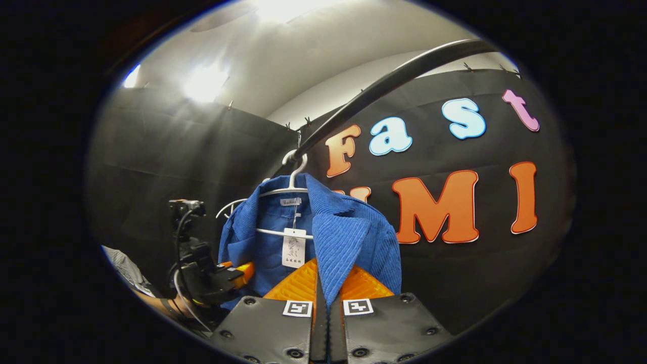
How far apart are the surface at column 270, row 185 and the surface at column 342, row 70 in real space, point to point (centimeters)? Answer: 247.6 cm
How far is the surface at column 335, row 76 away from the surface at column 271, row 201 (centimeters)? Answer: 253.1 cm
Tell me the distance from the viewpoint to the surface at column 336, row 249. I need it in centimeters. Answer: 12.7 cm
Order the surface at column 271, row 201 and the surface at column 249, row 222 by distance to the camera: which is closest? Answer: the surface at column 249, row 222
Find how much deeper the surface at column 335, row 76 is than the surface at column 321, row 173 in this image. I need it in centimeters. Answer: 79.3 cm
i need the depth for the surface at column 270, row 185
I need it in centimeters. Answer: 34.3 cm
Give me the depth of the surface at column 342, row 70. I need it in centimeters. Answer: 182.2 cm
Kindly provide the distance between the surface at column 249, row 222 and the surface at column 336, row 249. I need it in centimeters. Answer: 24.4 cm
